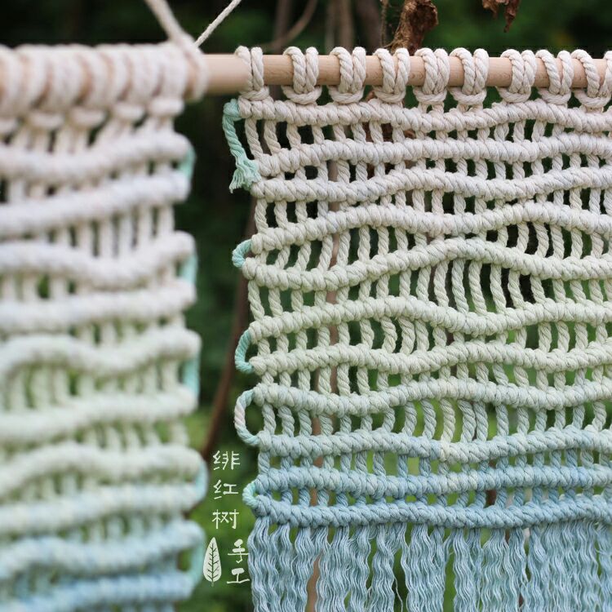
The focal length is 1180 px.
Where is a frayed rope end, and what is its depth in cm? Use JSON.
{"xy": [238, 150], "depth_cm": 41.0}
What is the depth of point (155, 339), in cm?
37.1
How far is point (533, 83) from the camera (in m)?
0.434
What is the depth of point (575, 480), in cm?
44.3
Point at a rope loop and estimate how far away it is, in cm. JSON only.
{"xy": [472, 77], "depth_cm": 42.3}
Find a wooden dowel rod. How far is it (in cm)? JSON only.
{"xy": [330, 71], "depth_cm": 41.0}
